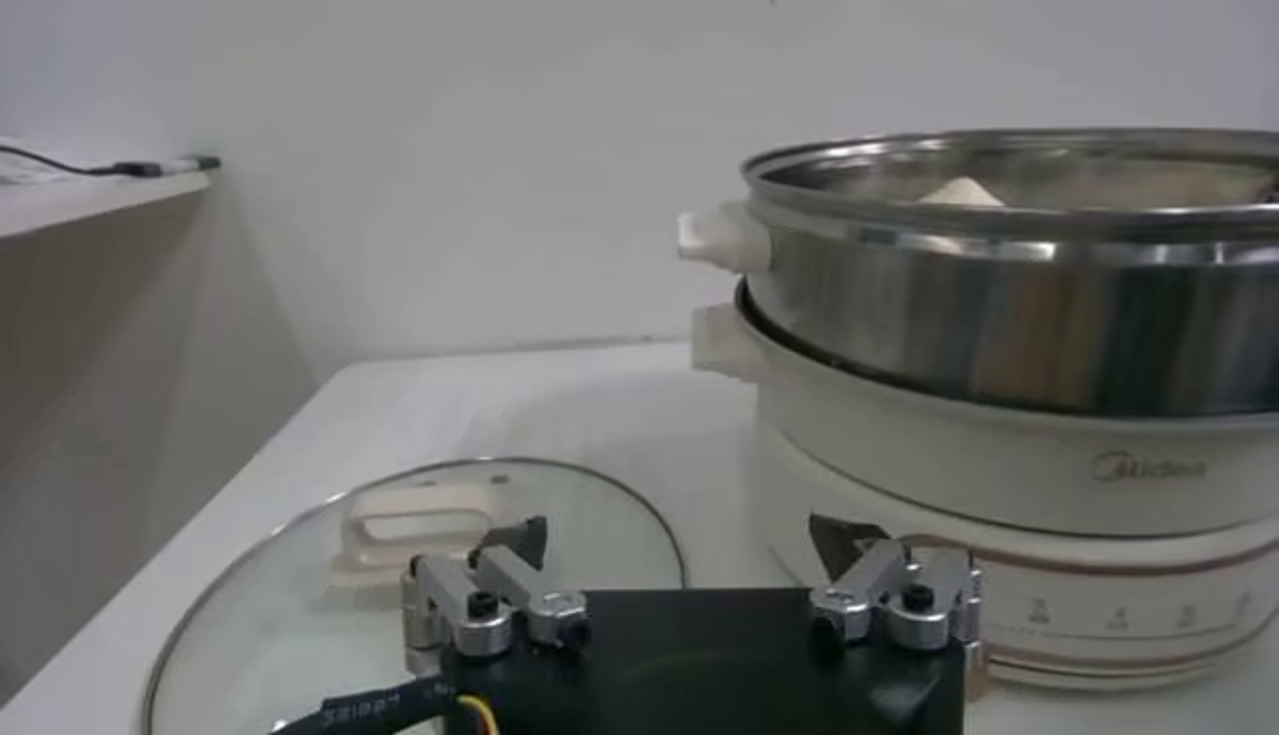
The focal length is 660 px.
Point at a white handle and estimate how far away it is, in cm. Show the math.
Position in the image: (726, 240)
Endpoints: (678, 237), (768, 237)
Apparent size = 768 - 678 = 90 px
True size ≈ 4.6 cm
Depth = focal length · true size / apparent size = 660 · 4.6 / 90 = 33.7 cm
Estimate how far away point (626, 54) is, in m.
0.62
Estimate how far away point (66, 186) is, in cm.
53.5
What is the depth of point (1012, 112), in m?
0.63
